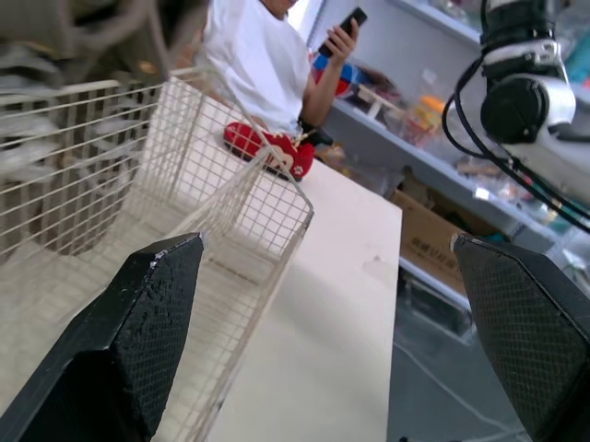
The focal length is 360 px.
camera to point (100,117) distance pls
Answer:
~0.217 m.
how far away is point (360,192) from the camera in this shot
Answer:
~0.763 m.
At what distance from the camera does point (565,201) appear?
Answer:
~0.335 m.
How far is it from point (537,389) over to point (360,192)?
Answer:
~0.707 m.
